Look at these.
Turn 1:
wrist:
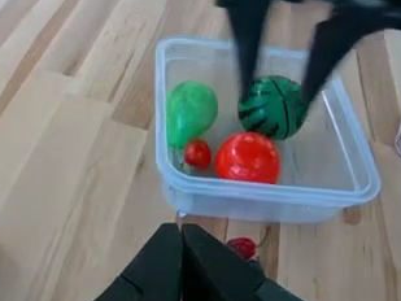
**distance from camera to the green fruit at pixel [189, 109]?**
37 centimeters

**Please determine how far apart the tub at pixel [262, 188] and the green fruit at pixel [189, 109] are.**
10 centimeters

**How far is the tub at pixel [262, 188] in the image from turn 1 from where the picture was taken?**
31 centimeters

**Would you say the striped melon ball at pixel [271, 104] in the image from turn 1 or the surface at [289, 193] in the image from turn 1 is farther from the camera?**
the striped melon ball at pixel [271, 104] in the image from turn 1

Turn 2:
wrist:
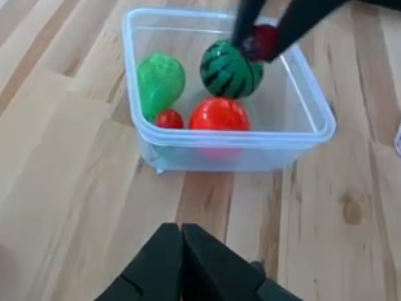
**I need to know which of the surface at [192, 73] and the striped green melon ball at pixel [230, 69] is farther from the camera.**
the surface at [192, 73]

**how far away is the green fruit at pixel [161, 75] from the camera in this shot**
37 centimeters

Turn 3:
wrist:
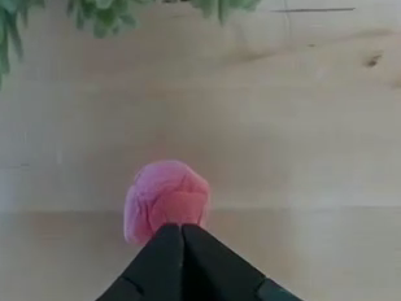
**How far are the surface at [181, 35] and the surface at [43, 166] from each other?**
7 centimeters

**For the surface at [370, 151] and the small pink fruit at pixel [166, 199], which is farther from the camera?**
the surface at [370, 151]

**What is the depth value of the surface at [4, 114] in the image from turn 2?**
37 centimeters

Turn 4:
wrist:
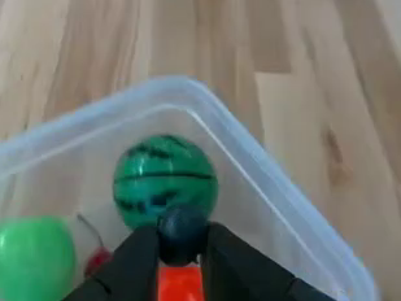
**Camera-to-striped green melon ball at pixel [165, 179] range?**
22 centimeters

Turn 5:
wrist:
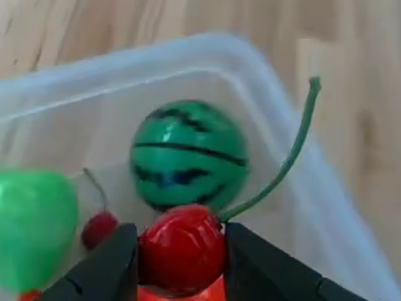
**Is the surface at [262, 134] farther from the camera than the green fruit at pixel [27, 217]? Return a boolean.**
true

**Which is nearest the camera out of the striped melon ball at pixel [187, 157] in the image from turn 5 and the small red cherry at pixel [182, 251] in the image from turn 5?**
the small red cherry

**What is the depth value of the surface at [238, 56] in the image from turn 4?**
37 centimeters

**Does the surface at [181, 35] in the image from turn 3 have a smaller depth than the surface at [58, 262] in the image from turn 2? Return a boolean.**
true

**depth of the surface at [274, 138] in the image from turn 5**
28 centimeters

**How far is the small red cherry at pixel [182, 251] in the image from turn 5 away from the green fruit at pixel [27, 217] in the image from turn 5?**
10 centimeters

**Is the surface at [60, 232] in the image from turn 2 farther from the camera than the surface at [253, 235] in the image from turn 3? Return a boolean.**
true

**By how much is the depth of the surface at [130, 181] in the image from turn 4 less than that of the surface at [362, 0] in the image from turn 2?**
46 centimeters

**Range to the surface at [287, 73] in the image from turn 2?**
42 centimeters

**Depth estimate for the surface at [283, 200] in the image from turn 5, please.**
27 centimeters

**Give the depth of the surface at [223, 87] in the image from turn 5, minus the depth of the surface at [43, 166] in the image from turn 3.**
14 centimeters

